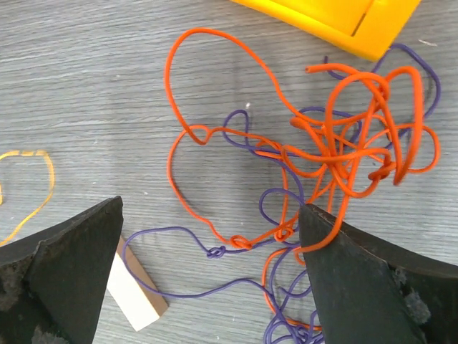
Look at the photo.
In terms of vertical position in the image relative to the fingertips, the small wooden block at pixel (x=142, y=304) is further down.
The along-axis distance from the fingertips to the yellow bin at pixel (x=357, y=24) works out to 5 cm.
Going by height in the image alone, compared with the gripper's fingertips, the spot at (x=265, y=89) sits higher.
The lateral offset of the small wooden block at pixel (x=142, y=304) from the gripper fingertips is 5 cm left.
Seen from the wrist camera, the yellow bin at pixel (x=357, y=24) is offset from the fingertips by 6 cm right.
